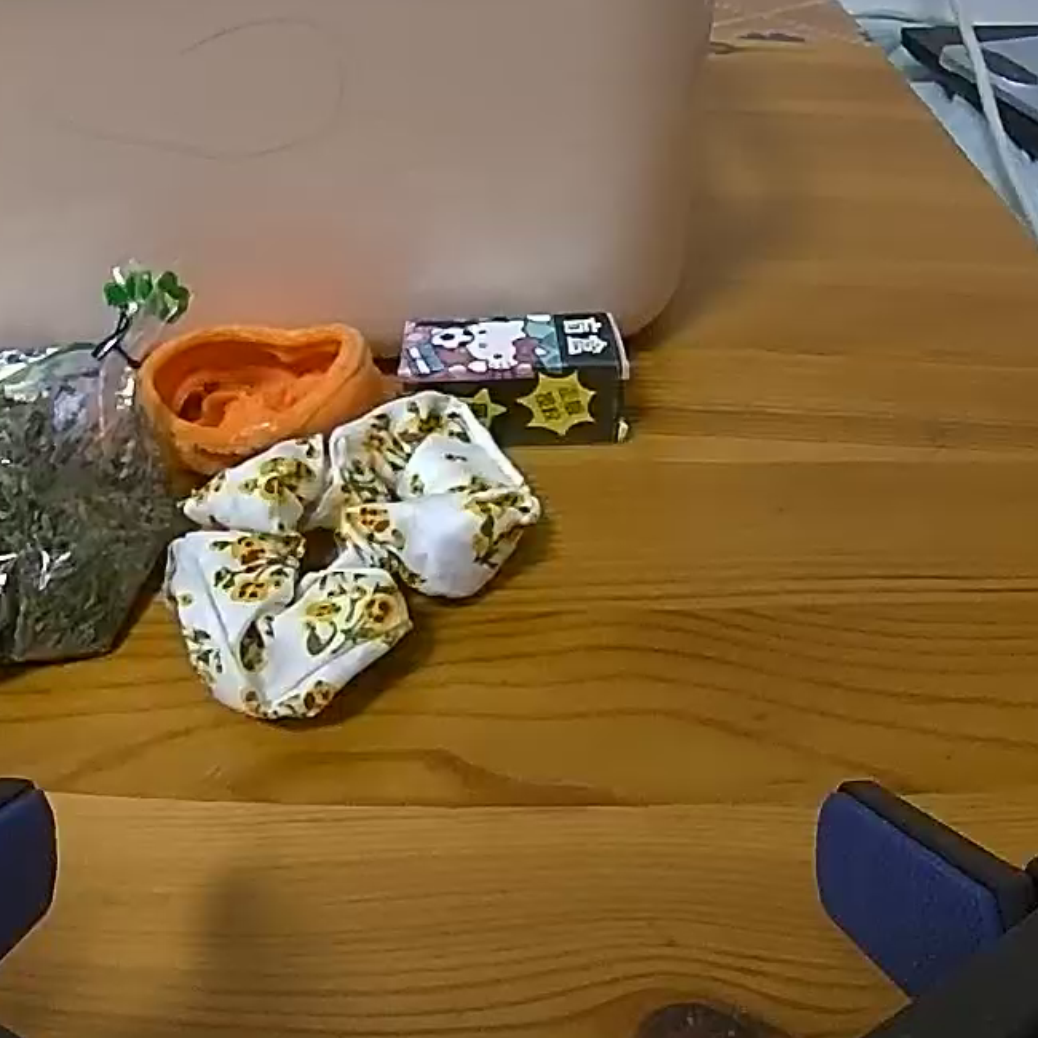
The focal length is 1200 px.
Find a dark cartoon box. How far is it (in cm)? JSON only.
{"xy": [543, 379], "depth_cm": 27.1}
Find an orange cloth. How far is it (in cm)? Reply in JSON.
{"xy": [224, 393], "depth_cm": 28.1}
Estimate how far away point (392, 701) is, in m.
0.226
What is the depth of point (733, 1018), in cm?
17.1
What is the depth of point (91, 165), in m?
0.259
